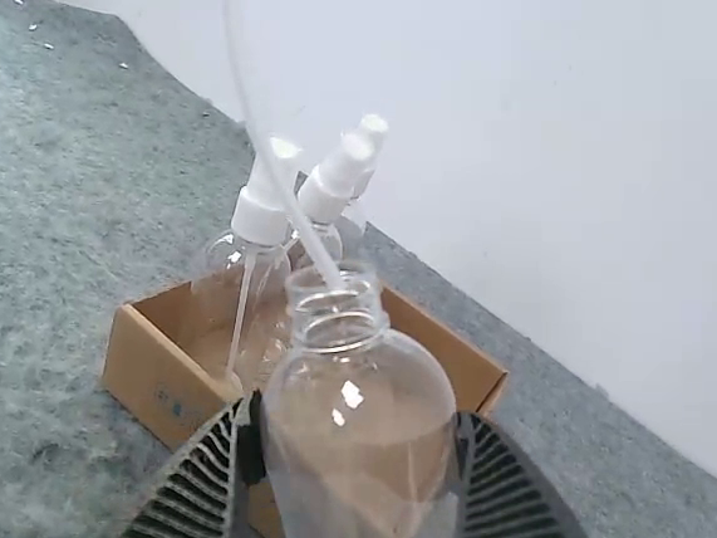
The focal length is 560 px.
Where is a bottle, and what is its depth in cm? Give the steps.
Pixel: (358, 401)
Endpoints: (263, 432), (452, 432)
Apparent size = 452 - 263 = 189 px
Physical size ≈ 4.0 cm
Depth = focal length × physical size / apparent size = 560 × 4.0 / 189 = 11.9 cm
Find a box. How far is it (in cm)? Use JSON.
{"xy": [152, 377], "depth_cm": 25.2}
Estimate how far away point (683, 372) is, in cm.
42.7
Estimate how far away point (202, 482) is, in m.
0.100
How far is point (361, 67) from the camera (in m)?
0.496
